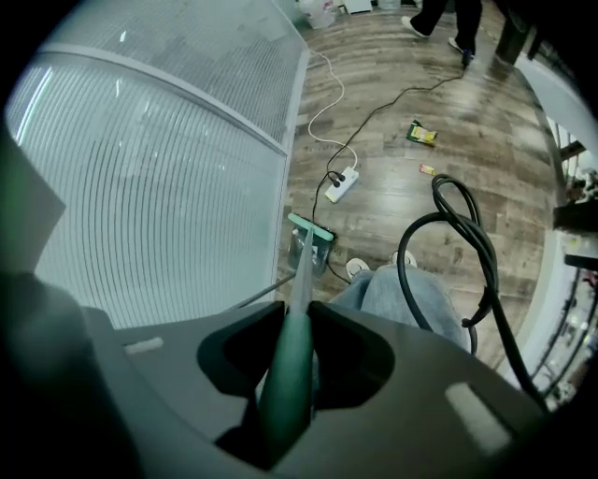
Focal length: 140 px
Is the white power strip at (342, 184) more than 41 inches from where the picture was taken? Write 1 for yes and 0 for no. 0
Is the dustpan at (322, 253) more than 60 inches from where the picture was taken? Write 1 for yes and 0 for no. 0
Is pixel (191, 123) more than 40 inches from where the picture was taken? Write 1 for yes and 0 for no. 0
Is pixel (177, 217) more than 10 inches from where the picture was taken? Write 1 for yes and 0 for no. 1
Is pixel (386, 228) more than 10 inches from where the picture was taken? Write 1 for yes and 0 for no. 1
